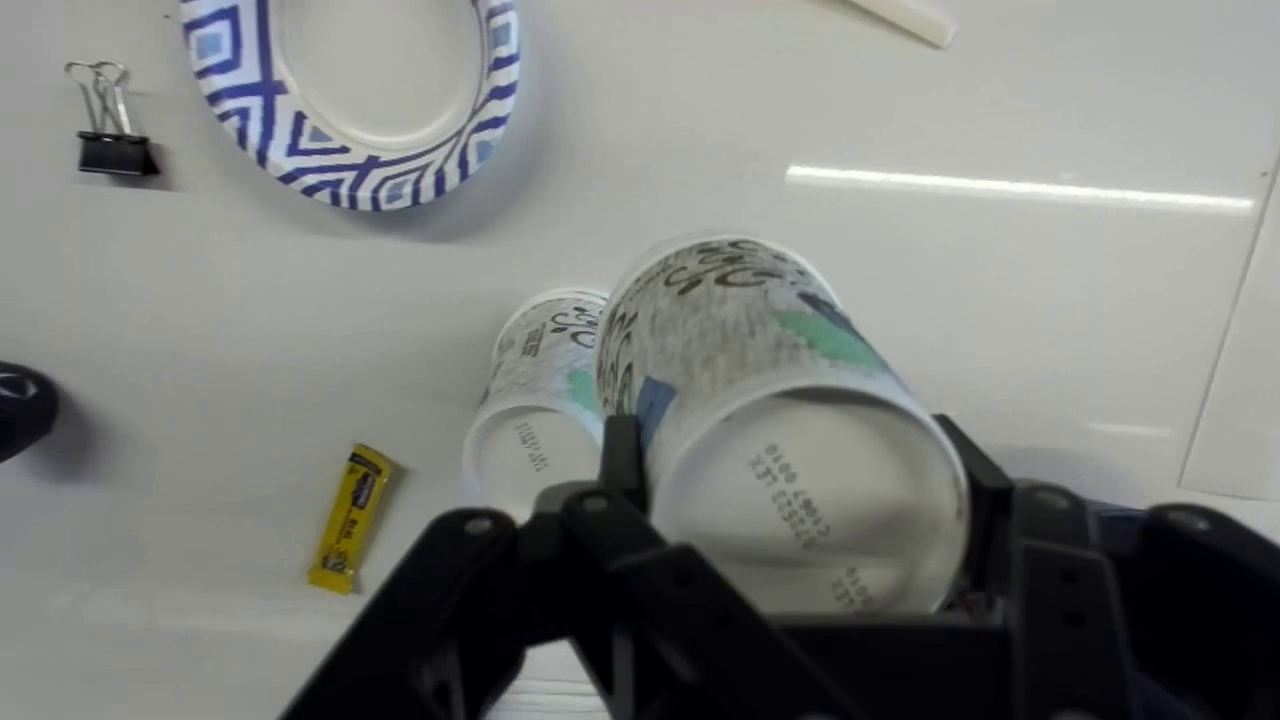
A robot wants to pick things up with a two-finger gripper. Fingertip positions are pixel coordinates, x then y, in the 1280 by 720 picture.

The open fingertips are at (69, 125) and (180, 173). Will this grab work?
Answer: Yes

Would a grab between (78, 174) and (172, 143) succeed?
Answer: Yes

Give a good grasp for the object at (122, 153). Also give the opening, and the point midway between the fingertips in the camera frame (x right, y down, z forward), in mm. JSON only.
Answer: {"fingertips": [[114, 111], [131, 192]], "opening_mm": 41, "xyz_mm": [-271, -110, 381]}

